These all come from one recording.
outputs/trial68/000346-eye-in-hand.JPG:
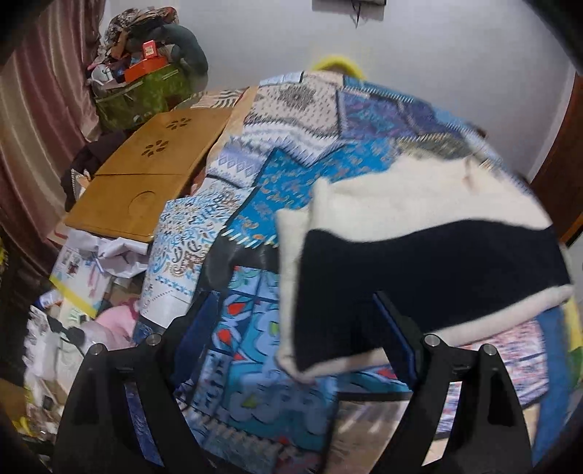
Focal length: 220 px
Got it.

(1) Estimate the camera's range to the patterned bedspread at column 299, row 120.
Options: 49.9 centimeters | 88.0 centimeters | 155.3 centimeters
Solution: 49.9 centimeters
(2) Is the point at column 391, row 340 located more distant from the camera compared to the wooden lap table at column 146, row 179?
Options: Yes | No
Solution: No
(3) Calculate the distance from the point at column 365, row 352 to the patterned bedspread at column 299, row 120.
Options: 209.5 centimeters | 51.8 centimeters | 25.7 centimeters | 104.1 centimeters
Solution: 51.8 centimeters
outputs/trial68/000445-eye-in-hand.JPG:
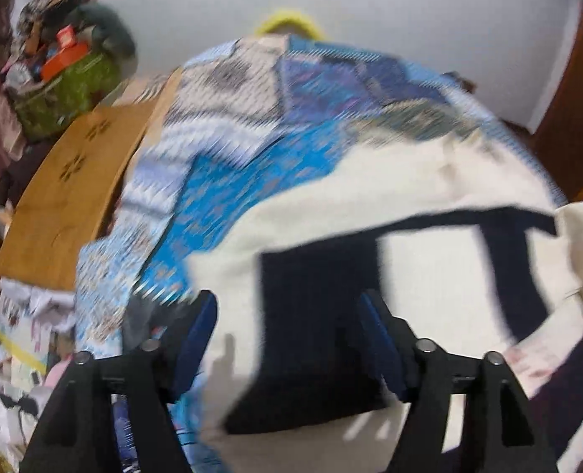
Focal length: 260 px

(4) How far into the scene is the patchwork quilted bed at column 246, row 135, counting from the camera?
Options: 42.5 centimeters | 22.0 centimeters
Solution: 42.5 centimeters
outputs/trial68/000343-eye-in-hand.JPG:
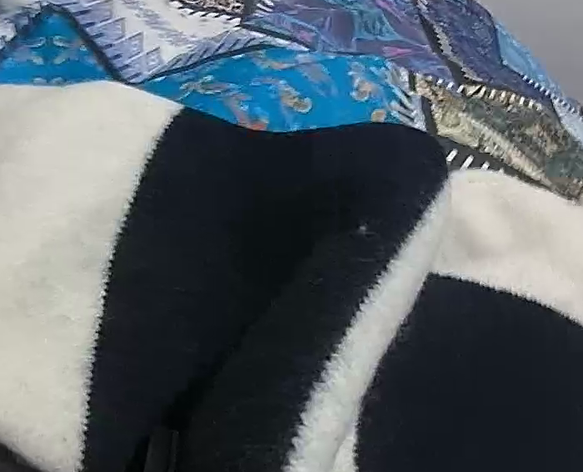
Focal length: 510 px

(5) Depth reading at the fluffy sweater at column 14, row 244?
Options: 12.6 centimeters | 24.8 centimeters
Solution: 12.6 centimeters
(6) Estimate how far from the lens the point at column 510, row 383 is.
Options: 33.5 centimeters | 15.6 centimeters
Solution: 15.6 centimeters
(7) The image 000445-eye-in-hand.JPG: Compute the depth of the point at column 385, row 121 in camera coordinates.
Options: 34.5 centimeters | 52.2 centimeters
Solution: 34.5 centimeters
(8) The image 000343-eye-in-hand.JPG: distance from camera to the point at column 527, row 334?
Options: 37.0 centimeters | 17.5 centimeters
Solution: 17.5 centimeters
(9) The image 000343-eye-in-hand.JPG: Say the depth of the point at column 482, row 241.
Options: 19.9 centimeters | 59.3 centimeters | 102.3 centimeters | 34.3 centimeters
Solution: 19.9 centimeters
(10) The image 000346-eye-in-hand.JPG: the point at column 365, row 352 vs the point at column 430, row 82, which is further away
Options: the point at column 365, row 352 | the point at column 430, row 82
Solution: the point at column 430, row 82
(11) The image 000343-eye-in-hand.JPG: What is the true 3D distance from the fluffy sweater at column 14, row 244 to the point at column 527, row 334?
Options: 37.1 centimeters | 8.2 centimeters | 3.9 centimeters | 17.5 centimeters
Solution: 17.5 centimeters
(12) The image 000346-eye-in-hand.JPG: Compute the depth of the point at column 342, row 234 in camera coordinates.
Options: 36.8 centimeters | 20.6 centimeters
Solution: 20.6 centimeters
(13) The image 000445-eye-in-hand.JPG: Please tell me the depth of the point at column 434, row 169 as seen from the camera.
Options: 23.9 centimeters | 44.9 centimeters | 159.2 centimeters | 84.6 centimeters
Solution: 23.9 centimeters
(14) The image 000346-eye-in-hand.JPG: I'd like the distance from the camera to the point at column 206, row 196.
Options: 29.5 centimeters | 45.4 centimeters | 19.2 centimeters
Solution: 29.5 centimeters
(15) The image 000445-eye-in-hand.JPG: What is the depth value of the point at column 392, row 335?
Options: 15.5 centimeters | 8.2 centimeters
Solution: 8.2 centimeters
